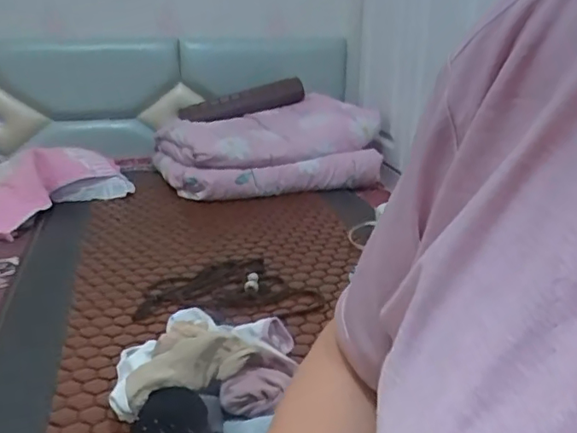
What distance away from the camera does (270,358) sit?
0.697m

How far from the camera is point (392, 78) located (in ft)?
4.756

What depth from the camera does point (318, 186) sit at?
1.507 m

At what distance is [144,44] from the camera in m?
1.939

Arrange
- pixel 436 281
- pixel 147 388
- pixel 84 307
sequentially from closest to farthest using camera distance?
1. pixel 436 281
2. pixel 147 388
3. pixel 84 307

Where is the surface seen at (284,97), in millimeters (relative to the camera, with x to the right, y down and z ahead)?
(-13, -405, 1967)

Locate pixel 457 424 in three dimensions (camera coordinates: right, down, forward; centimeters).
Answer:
(5.9, 7.2, 20.1)

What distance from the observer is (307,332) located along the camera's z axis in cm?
89.3

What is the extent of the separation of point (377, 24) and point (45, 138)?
40.74 inches

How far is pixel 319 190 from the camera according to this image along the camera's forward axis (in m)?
1.508

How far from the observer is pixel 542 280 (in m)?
0.193

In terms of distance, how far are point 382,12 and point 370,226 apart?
0.623 meters

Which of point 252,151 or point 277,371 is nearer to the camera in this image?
point 277,371

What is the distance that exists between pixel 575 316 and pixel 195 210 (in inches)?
51.23

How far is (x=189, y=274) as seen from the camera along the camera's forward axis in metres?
1.079

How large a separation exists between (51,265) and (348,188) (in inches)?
30.27

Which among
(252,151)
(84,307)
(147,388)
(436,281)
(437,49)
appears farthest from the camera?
(252,151)

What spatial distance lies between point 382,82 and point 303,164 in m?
0.304

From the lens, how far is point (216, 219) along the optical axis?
4.516ft

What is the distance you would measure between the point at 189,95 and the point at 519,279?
5.522ft

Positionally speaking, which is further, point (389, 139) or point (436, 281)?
point (389, 139)

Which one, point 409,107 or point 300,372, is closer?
point 300,372

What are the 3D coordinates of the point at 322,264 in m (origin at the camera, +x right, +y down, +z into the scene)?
(0.064, 0.092, 1.104)
